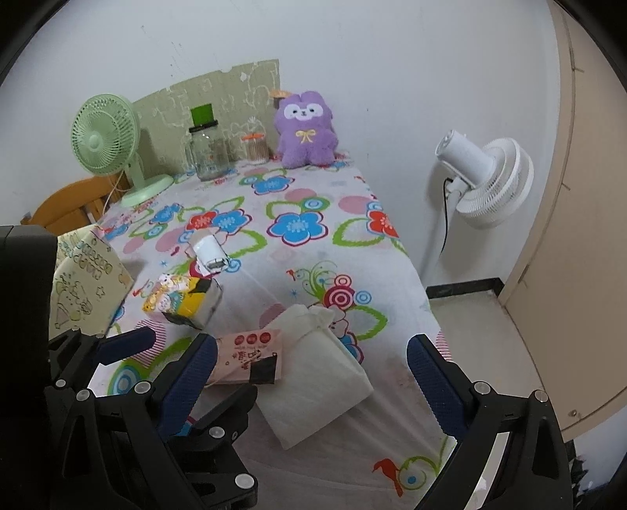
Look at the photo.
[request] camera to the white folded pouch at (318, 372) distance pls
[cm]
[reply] ~14.2 centimeters
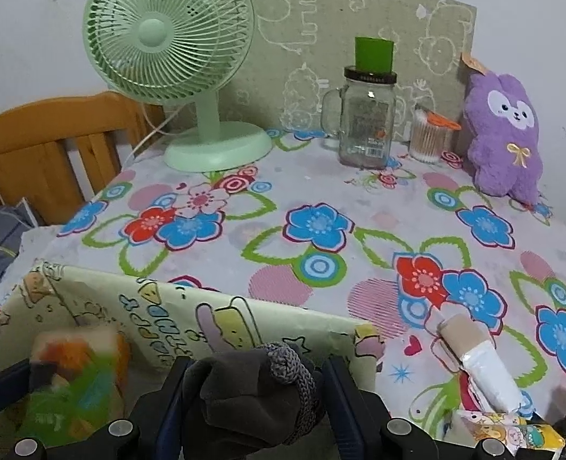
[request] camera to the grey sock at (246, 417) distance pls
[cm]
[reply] ~8.3 centimeters
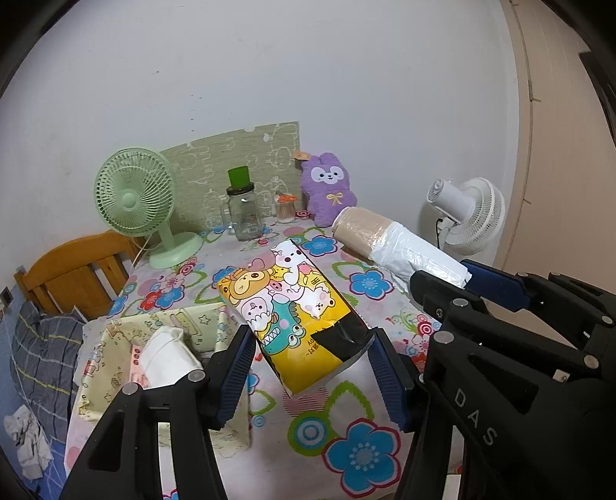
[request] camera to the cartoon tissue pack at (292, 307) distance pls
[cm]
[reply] ~10.5 centimeters
